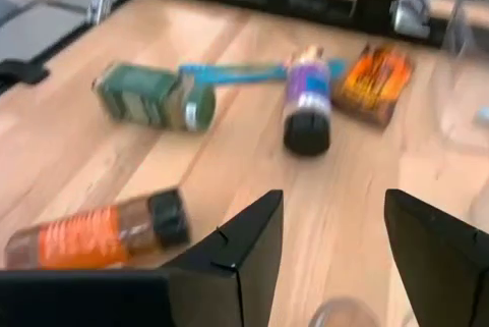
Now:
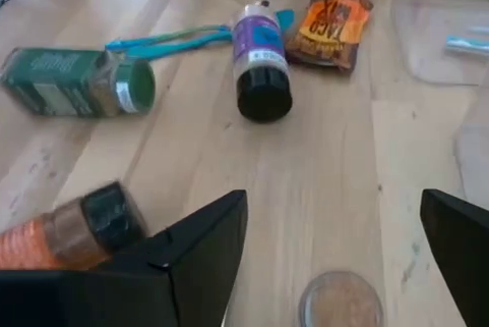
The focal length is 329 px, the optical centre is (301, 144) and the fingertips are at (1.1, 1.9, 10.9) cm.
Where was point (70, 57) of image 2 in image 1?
[154, 77]
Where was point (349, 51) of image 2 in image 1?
[387, 105]
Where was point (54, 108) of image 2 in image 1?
[131, 115]
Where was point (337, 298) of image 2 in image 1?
[344, 324]
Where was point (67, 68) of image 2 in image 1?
[151, 86]
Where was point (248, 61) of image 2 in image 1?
[298, 103]
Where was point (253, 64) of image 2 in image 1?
[302, 107]
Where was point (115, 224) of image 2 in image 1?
[171, 222]
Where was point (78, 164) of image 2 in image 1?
[142, 166]
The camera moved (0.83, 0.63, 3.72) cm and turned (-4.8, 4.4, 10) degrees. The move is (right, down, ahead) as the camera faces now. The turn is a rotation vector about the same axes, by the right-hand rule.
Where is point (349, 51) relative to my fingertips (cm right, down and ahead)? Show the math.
Match in image 1: (387, 105)
Lens distortion: small, but the parallax is too slight for a reliable depth
Depth by eye ≈ 32.5 cm
Right of the camera = (x − centre x) × depth / focal length = (349 − 301) × 32.5 / 329 = 4.7 cm
Down from the camera = (y − centre y) × depth / focal length = (51 − 144) × 32.5 / 329 = -9.2 cm
From the fingertips = (right, down, depth) − fingertips = (4.7, -9.2, 32.5) − (1.1, 1.9, 10.9) = (3.6, -11.1, 21.6) cm
If I closed now, would that point be between the fingertips? no
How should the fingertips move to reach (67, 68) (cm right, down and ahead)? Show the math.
Match in image 1: (151, 86)
Lens distortion: small
Without the rotation = (151, 86) rotated by (4.8, -4.4, -10) degrees = (106, 85)
Shift in x = 106 − 67 = 39 px
Pixels from centre = 106 − 301 = -195 px
Depth = (focal length × move right − pixels from centre × move ahead) / shift = (329 × 0.83 − (-195) × 3.72) / 39 = (273.07 − (-725.4)) / 39 = 998.47 / 39 = 25.6 cm
Right of the camera ≈ -18.5 cm
Down from the camera ≈ -5.9 cm
From the fingertips = (right, down, depth) − fingertips = (-18.5, -5.9, 25.6) − (1.1, 1.9, 10.9) = (-19.6, -7.8, 14.7) cm
If I closed now, would that point be between the fingertips? no
